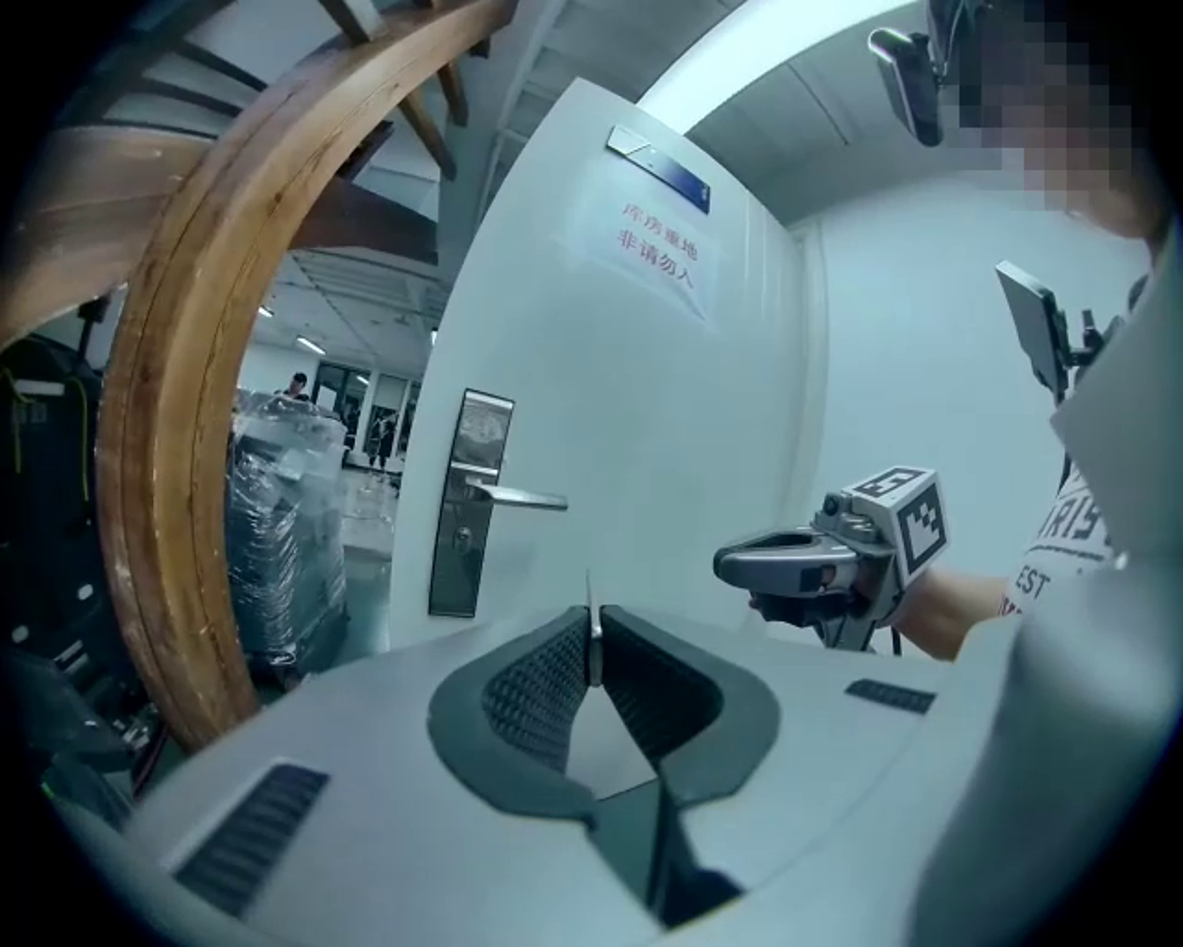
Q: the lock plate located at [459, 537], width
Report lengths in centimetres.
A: 7.3 centimetres
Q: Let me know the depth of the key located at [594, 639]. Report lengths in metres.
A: 0.096 metres
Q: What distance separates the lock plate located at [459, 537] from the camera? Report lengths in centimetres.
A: 37.4 centimetres
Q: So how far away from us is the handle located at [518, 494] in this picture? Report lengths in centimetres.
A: 34.4 centimetres
